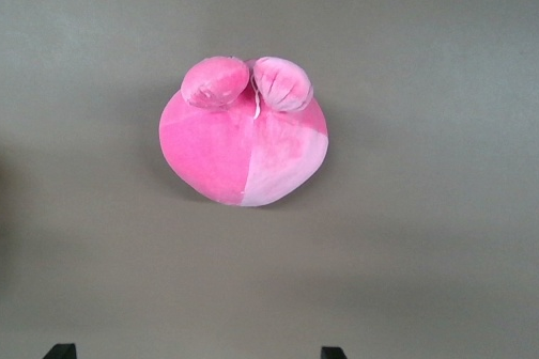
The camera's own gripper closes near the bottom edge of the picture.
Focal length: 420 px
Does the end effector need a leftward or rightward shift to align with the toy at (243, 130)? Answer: Hmm, right.
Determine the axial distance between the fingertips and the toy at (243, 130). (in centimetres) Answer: Around 23.1 cm to go.
